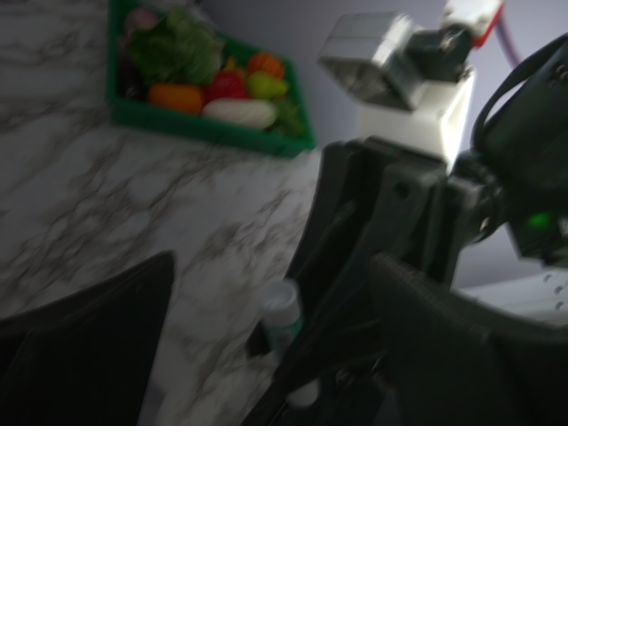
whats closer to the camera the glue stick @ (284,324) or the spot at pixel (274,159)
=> The glue stick @ (284,324).
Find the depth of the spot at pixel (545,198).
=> 8.8 inches.
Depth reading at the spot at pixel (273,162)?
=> 27.0 inches.
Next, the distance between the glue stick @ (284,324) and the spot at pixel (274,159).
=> 22.0 inches.
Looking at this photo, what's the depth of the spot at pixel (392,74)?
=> 5.6 inches.
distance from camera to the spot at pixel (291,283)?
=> 6.7 inches.
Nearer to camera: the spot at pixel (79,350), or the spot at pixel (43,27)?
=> The spot at pixel (79,350).
